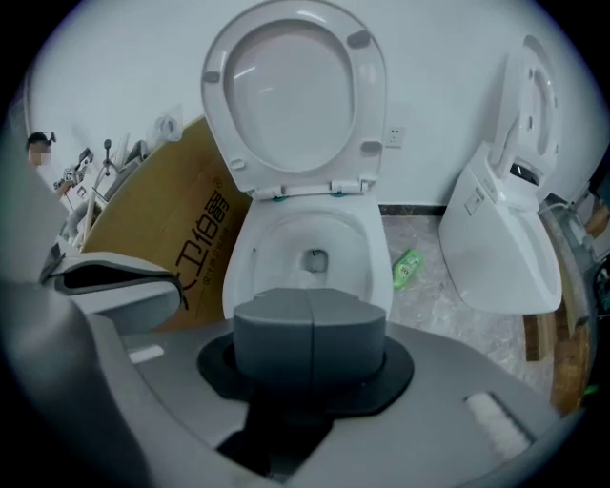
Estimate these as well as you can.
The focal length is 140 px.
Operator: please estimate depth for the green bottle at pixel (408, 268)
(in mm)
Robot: 560mm.
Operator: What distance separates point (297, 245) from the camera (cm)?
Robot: Point (297, 245) sits about 47.9cm away.
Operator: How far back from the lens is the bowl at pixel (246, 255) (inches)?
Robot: About 13.1in from the camera.
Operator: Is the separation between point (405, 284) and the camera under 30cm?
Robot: No.
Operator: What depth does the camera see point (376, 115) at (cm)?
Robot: That's 19.4cm.
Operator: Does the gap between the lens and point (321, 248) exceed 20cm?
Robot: Yes.
